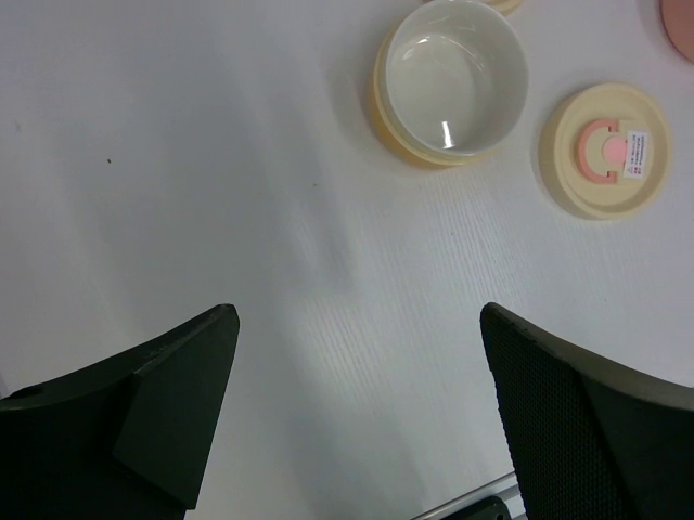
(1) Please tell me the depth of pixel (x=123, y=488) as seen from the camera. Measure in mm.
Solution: 80 mm.
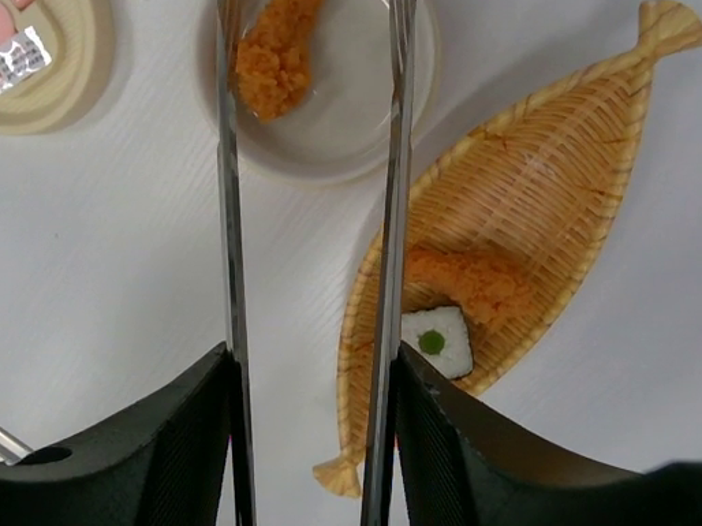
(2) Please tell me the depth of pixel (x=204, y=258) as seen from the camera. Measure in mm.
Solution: 324 mm.
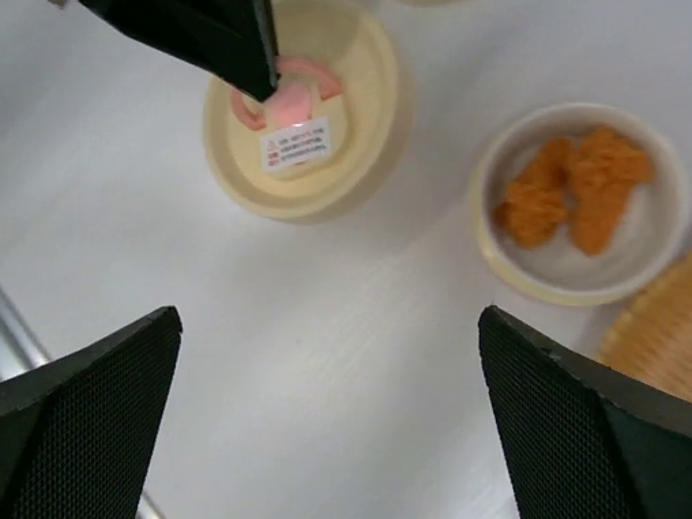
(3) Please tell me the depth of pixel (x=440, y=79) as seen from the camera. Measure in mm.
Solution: 374 mm.
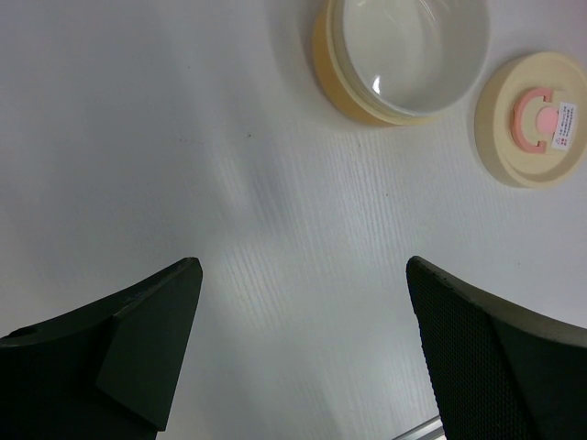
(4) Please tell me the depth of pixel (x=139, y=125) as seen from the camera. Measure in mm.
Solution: 234 mm.
